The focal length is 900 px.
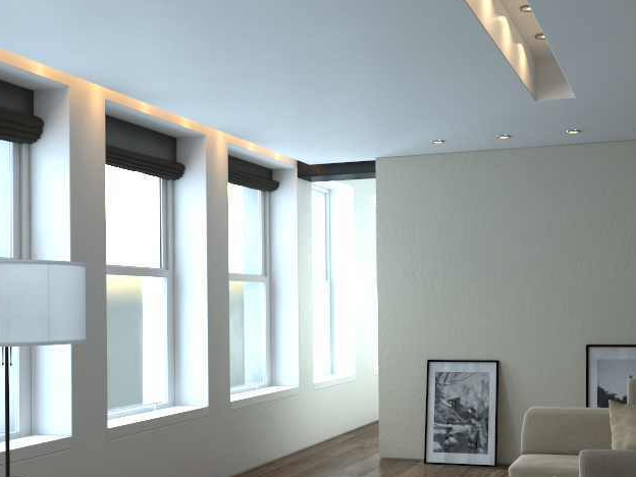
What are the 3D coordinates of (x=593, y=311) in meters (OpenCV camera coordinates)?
(2.53, 0.67, 8.17)

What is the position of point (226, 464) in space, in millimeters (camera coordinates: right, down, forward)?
(-808, 2001, 7954)

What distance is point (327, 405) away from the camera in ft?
33.6

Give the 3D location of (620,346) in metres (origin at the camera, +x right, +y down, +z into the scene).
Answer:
(2.74, 0.97, 8.04)

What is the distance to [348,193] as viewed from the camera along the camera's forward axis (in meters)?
11.4

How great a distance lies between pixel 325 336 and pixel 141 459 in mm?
4675

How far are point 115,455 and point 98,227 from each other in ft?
5.31

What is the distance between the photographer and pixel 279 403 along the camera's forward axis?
29.7ft

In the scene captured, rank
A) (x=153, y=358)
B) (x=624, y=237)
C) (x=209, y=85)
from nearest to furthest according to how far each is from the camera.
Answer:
(x=209, y=85), (x=153, y=358), (x=624, y=237)

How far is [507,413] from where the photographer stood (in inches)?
331

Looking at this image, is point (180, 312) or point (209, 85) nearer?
point (209, 85)

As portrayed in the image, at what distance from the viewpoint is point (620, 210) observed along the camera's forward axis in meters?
8.14

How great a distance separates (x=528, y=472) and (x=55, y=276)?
3.66 metres

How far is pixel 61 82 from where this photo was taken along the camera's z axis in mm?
6110

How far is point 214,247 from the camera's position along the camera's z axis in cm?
793

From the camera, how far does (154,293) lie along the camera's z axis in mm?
7631

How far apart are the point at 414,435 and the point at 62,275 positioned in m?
5.40

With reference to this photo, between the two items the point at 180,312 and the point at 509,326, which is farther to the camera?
the point at 509,326

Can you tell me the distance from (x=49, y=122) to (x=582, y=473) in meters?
4.34

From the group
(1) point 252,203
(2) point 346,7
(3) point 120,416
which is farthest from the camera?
(1) point 252,203

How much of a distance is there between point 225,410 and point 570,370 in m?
3.17

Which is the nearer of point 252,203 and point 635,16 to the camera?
point 635,16

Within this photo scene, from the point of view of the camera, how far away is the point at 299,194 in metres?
9.72
